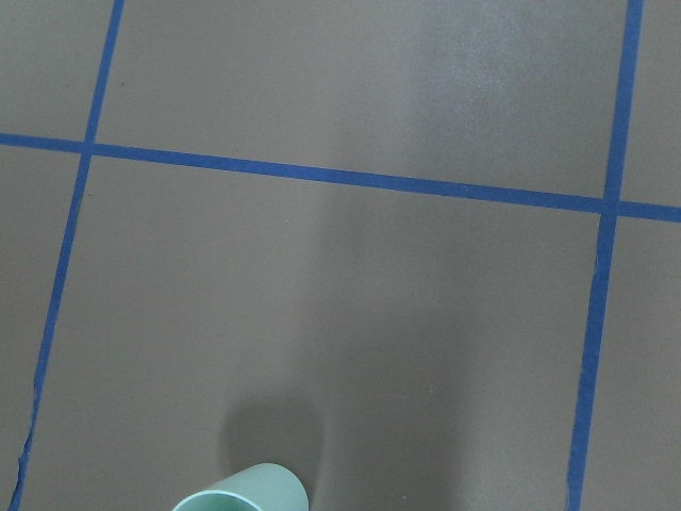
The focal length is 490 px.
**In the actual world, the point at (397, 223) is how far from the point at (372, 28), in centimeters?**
15.0 cm

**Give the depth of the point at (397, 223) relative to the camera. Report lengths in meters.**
0.354 m

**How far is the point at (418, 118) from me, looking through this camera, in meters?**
0.358 m

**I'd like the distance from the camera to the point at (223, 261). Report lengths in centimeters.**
37.7 cm

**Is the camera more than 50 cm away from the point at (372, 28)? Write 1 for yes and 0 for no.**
0

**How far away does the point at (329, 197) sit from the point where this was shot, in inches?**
14.4 in

